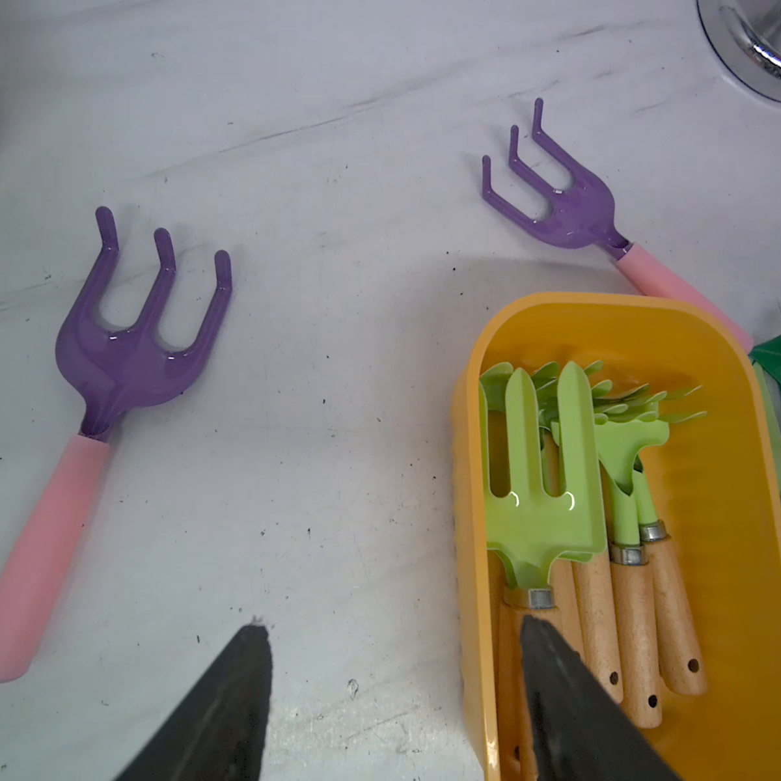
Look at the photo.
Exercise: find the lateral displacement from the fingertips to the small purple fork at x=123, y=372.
Left 13.3 cm
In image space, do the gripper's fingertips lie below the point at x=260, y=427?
Yes
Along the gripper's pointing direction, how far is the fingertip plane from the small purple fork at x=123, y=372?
14.6 cm
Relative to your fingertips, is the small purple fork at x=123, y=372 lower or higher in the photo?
Higher
